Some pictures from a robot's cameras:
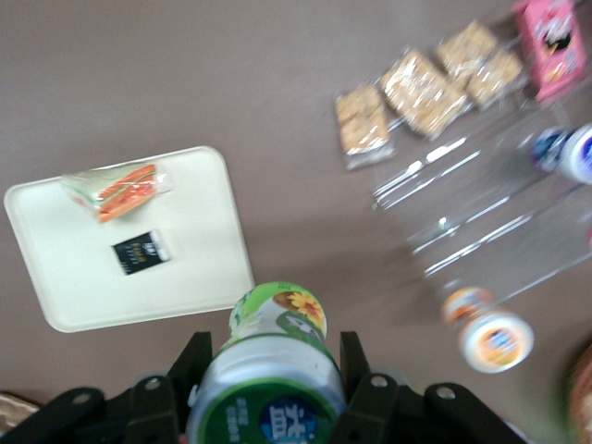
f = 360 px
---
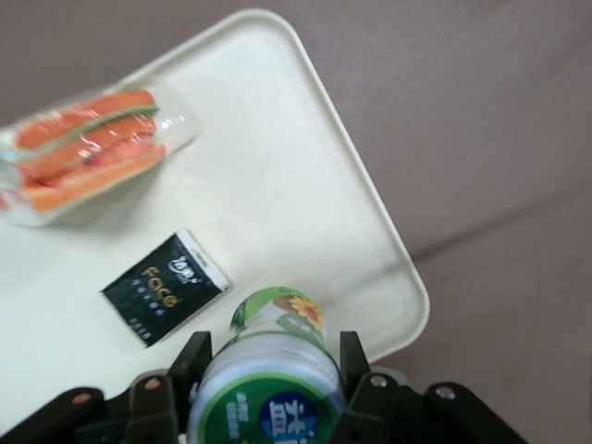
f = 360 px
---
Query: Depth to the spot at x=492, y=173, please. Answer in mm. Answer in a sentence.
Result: Its depth is about 259 millimeters.
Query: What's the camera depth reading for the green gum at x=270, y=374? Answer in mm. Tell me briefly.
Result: About 112 millimeters from the camera.
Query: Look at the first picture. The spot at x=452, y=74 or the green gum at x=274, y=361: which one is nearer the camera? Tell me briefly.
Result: The green gum at x=274, y=361, it seems.
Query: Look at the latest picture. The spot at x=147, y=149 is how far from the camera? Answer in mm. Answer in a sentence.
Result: The depth is 247 millimeters.
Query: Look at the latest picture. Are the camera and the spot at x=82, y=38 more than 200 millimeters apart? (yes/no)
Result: yes
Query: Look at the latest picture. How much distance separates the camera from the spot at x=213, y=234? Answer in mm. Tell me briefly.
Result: Depth: 272 millimeters.
